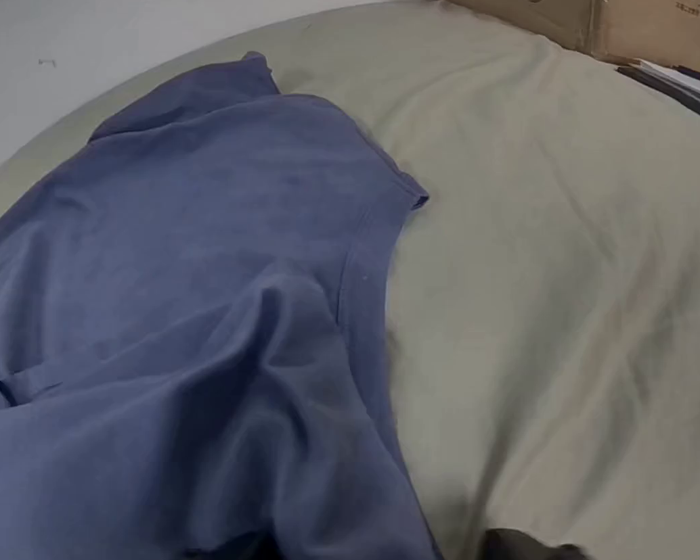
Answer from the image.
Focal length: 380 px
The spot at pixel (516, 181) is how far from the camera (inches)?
Roughly 7.3 inches.
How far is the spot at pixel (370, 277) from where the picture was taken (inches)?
Roughly 6.0 inches.
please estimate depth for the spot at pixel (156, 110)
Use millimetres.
Roughly 281 millimetres.
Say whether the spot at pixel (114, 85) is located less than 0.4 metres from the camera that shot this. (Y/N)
N.
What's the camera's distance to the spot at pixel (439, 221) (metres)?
Roughly 0.170 metres.
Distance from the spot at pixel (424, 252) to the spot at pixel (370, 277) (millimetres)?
Roughly 25 millimetres.
